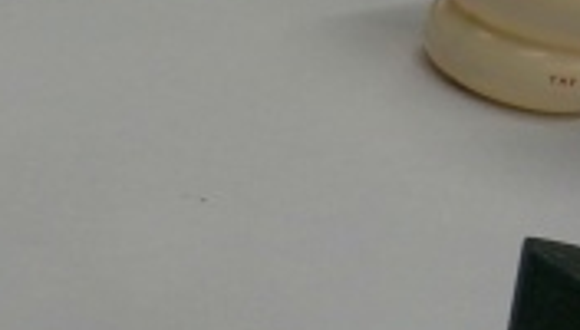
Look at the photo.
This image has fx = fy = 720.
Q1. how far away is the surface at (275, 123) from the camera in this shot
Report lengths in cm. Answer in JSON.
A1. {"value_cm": 31.7}

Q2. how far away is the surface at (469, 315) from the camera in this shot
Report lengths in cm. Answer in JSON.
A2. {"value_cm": 23.9}

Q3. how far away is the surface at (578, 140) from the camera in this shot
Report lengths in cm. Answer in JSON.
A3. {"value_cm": 35.7}

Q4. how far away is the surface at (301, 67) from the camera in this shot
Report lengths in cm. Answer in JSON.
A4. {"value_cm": 36.9}

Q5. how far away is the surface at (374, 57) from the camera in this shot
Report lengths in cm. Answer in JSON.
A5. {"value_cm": 39.5}

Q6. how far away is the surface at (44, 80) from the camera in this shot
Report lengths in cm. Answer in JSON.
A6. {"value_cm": 30.9}

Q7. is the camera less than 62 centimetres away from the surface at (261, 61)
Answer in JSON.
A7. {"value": true}

